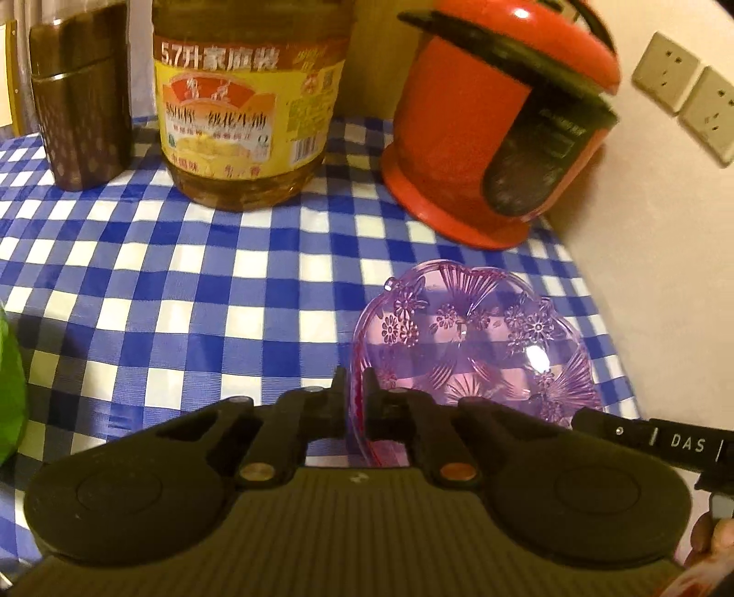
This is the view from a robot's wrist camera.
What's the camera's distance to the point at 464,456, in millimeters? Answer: Approximately 66 mm
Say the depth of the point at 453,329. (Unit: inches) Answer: Approximately 8.7 in
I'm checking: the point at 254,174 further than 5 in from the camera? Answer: Yes
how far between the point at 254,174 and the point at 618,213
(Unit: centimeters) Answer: Approximately 41.1 cm
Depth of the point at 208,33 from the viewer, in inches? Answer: Approximately 6.3 in
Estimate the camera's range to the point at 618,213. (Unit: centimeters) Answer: Approximately 32.5 cm
